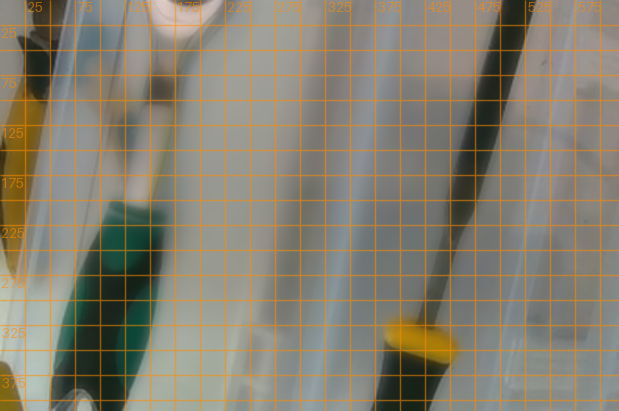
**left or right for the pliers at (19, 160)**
left

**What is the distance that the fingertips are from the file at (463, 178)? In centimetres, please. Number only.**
7.6

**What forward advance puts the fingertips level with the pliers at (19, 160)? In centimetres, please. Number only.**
17.9

